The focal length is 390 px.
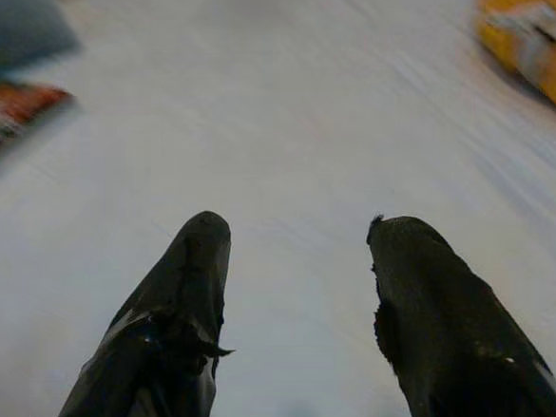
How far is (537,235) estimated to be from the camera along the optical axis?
298 mm

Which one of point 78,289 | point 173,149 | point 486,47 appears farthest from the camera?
point 486,47

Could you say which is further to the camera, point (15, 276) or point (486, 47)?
point (486, 47)

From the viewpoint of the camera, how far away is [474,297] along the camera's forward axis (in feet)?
0.21

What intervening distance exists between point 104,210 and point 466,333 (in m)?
0.32

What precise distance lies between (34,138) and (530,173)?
0.48 m

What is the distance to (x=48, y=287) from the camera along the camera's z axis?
279mm

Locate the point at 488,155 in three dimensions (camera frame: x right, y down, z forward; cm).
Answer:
(19.9, -5.0, 36.0)

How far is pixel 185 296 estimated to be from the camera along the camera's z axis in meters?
0.07

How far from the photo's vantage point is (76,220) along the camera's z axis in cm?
31.6

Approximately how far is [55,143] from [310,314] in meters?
0.31

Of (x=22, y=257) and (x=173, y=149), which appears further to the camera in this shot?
(x=173, y=149)

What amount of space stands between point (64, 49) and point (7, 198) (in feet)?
0.93

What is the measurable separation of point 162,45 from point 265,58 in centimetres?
15.1

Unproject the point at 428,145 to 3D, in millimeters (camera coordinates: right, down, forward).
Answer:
(146, -61, 372)

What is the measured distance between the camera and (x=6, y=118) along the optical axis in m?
0.39

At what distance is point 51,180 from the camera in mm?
347

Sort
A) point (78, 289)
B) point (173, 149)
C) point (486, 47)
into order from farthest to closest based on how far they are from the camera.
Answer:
point (486, 47) > point (173, 149) > point (78, 289)

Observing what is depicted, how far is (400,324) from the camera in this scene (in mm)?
78

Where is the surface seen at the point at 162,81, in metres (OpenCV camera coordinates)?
(-0.142, -0.156, 0.461)

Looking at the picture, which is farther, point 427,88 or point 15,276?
point 427,88

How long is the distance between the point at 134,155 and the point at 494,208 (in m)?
0.33

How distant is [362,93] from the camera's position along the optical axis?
437mm
